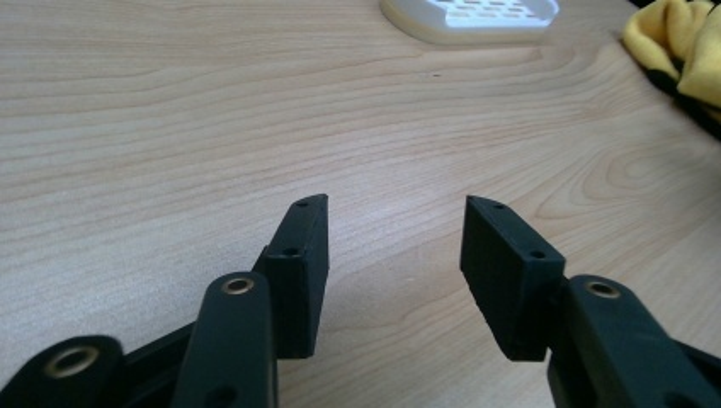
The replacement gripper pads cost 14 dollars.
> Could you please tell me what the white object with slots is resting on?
The wooden-looking table surface
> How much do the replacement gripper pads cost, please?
14 dollars
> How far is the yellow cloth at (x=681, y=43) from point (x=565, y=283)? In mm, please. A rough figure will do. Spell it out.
Four hundred seven millimetres.
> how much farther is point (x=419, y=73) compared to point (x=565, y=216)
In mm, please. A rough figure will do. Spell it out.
Thirty-nine millimetres.
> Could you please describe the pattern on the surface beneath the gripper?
It has a light wood-grain pattern with wavy, curving lines.
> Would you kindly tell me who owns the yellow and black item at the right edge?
I'm sorry, but I can't tell from the photo who owns it.
